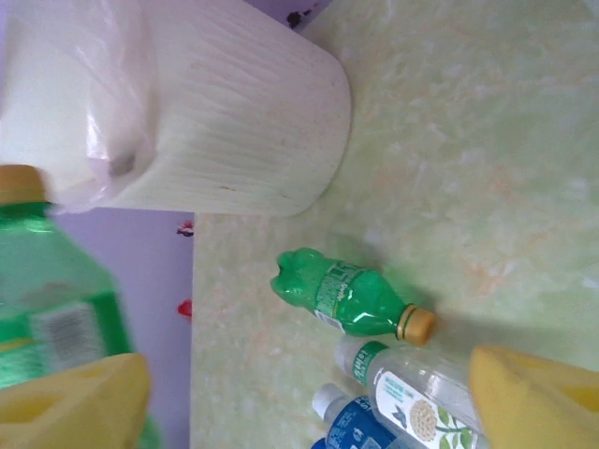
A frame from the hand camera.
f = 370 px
If one were laid flat on top of the other, which could completely hide the other from above, the yellow cap seen at (416, 325) or the green bottle seen at (350, 296)? Answer in JSON.
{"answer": "the green bottle"}

If this photo were cut into a left photo and a right photo, which one, right or left, would the yellow cap seen at (416, 325) mostly be missing from? Answer in JSON.
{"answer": "left"}

